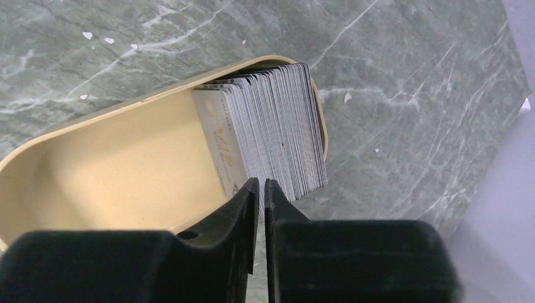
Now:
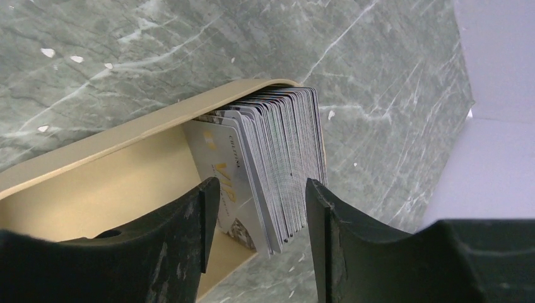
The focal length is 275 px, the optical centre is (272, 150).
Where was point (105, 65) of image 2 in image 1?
[131, 46]
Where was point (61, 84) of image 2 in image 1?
[97, 61]
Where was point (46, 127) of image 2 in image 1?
[86, 96]
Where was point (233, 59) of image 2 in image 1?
[244, 41]
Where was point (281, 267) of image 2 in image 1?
hidden
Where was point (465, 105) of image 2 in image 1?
[518, 95]
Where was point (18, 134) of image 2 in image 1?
[65, 100]
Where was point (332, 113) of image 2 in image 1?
[348, 96]
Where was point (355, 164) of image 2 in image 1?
[377, 150]
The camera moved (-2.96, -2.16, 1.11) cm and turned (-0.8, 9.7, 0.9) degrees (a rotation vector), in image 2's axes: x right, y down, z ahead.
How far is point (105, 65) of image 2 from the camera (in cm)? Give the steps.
In image 1: (131, 46)
Lens distortion: small
Without the rotation = (131, 46) rotated by (0.8, -9.7, -0.9) degrees = (63, 32)
Shift in x = 63 − 105 = -42 px
Pixels from centre = 63 − 272 = -209 px
Depth = (focal length × move right − pixels from centre × move ahead) / shift = (275 × (-2.96) − (-209) × 1.11) / (-42) = (-814 − (-231.99)) / (-42) = -582.01 / (-42) = 13.9 cm
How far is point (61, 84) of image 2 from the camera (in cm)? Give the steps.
In image 1: (97, 61)
Lens distortion: small
Without the rotation = (97, 61) rotated by (0.8, -9.7, -0.9) degrees = (20, 48)
Shift in x = 20 − 61 = -41 px
Pixels from centre = 20 − 272 = -252 px
Depth = (focal length × move right − pixels from centre × move ahead) / shift = (275 × (-2.96) − (-252) × 1.11) / (-41) = (-814 − (-279.72)) / (-41) = -534.28 / (-41) = 13.0 cm
